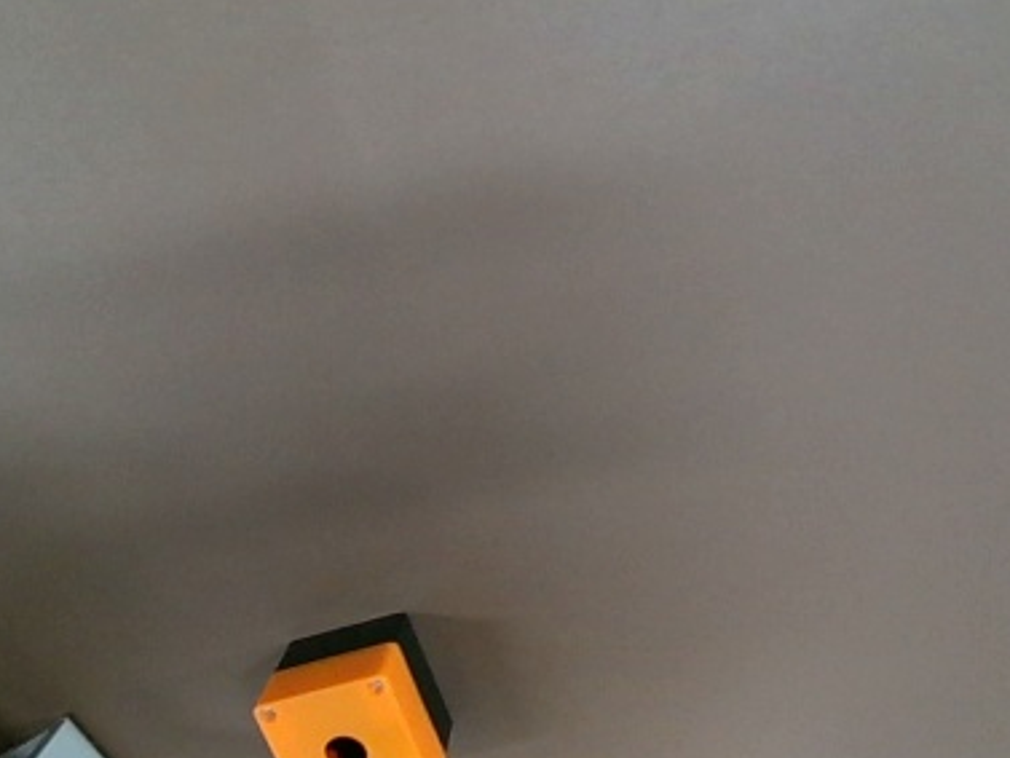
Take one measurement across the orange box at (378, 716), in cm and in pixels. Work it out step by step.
True size: about 9.0 cm
Endpoints: (269, 746), (440, 700)
Size in the image = sqrt((440 - 269)^2 + (746 - 700)^2) = 177 px
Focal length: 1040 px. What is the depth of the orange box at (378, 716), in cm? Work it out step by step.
Distance = focal length * true size / size in the image = 1040 * 9.0 / 177 = 52.9 cm
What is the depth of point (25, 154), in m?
0.484
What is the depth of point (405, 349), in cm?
51.1
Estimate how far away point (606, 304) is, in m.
0.500
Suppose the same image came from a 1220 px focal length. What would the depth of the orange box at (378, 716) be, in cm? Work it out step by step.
Distance = focal length * true size / size in the image = 1220 * 9.0 / 177 = 62.0 cm
